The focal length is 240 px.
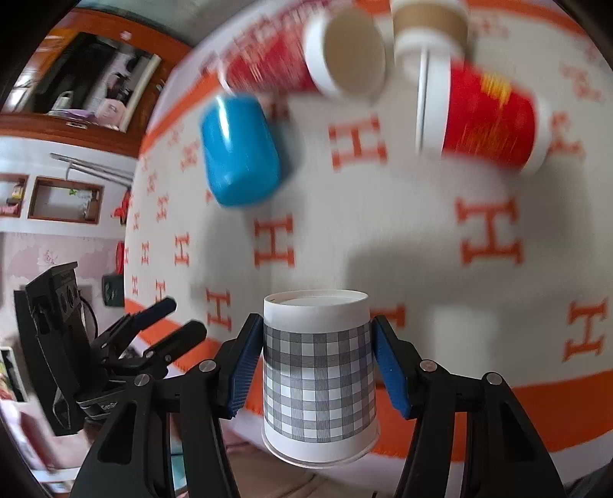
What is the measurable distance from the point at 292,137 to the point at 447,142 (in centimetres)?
14.1

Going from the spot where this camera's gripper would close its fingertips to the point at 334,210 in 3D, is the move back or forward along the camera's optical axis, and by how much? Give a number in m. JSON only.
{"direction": "forward", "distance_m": 0.039}

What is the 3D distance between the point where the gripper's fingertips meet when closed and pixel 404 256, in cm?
6.9

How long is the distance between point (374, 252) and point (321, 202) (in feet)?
0.185

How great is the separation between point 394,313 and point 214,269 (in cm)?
18.6

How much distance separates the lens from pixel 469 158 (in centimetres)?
11.9

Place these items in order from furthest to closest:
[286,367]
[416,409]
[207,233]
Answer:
[207,233] > [286,367] > [416,409]

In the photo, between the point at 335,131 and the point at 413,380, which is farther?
the point at 335,131

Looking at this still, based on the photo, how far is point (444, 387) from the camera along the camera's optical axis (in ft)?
0.201

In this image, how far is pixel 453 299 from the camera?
4.93 inches

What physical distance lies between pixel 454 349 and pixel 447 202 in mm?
92

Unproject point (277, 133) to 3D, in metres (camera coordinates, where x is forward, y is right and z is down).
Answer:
(0.200, -0.038, -0.125)

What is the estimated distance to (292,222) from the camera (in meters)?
0.186

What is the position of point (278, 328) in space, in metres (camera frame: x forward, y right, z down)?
(0.099, -0.017, 0.029)

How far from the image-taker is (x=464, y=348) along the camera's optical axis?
119mm

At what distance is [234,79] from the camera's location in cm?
17.0

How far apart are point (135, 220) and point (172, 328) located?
314 millimetres

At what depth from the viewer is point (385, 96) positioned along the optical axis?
148 mm

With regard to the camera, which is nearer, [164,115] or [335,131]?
[335,131]

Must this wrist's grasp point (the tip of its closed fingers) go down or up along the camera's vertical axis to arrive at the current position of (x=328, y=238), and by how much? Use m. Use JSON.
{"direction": "up", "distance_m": 0.054}

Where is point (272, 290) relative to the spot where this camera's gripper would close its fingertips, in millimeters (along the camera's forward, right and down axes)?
(65, -39, -13)

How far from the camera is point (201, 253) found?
251 mm

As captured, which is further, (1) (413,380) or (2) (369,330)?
(2) (369,330)

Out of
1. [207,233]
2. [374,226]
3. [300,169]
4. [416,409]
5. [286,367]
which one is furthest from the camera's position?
[207,233]

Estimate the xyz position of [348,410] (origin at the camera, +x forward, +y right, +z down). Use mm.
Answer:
(86, 14, 63)

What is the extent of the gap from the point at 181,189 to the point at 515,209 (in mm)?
380

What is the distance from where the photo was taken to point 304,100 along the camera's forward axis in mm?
187
